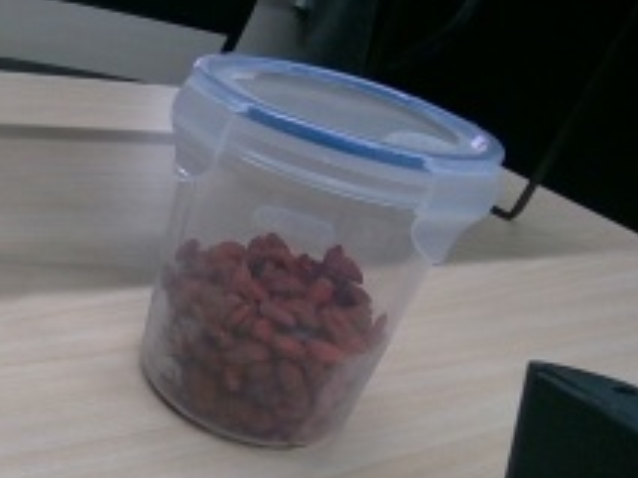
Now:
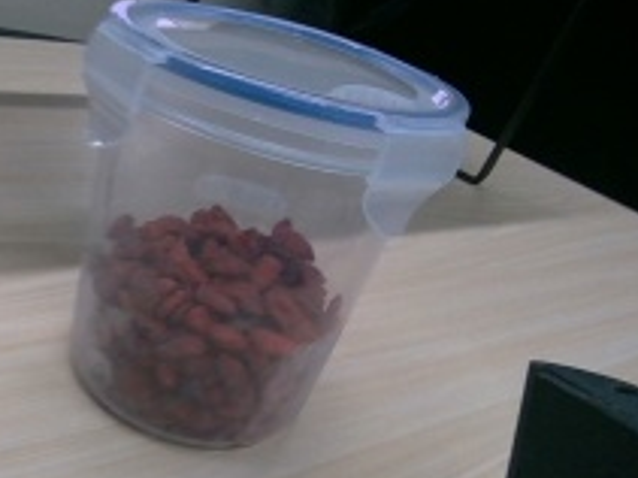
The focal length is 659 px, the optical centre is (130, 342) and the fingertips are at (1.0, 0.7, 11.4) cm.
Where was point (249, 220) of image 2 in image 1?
[301, 247]
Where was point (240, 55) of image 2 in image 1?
[306, 105]
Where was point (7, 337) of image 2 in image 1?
[85, 345]
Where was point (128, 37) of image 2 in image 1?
[213, 90]
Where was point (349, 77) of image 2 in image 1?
[399, 124]
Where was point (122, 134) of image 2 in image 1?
[205, 170]
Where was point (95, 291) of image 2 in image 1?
[169, 305]
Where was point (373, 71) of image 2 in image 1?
[419, 118]
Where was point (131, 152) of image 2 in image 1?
[205, 185]
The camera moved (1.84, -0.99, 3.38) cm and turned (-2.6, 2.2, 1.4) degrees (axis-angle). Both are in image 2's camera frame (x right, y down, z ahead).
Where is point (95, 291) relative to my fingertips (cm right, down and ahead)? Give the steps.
Same point in image 1: (169, 305)
Lens distortion: small
With the camera's turn undone = (169, 305) rotated by (2.6, -2.2, -1.4) degrees = (142, 274)
Disparity in x = 142 - 95 = 47 px
Pixels from centre = 142 - 130 = 12 px
Depth = (focal length * move right - pixels from centre * move ahead) / disparity = (659 * 1.84 - 12 * 3.38) / 47 = (1212.56 - 40.56) / 47 = 1172 / 47 = 24.9 cm
Right of the camera = (x - centre x) * depth / focal length = (95 - 130) * 24.9 / 659 = -1.3 cm
Down from the camera = (y - centre y) * depth / focal length = (291 - 342) * 24.9 / 659 = -1.9 cm
From the fingertips = (right, down, depth) - fingertips = (-1.3, -1.9, 24.9) - (1.0, 0.7, 11.4) = (-2.3, -2.6, 13.5) cm
Would the fingertips close on that exact spot? no
